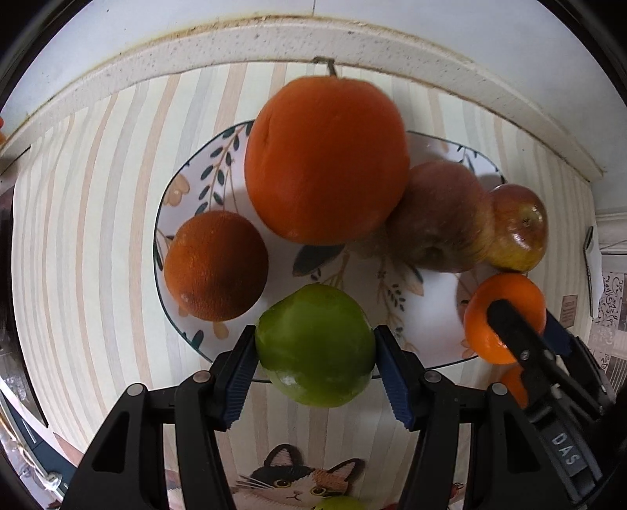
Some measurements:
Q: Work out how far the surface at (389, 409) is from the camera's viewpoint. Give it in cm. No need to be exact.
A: 17 cm
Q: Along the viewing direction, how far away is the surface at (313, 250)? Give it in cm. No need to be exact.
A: 15 cm
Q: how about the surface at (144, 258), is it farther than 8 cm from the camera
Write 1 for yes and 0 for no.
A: 1
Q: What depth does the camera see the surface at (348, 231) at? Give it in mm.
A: 100 mm
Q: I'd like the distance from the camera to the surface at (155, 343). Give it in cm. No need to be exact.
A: 15 cm
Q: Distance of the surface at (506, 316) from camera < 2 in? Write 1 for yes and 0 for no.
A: 0
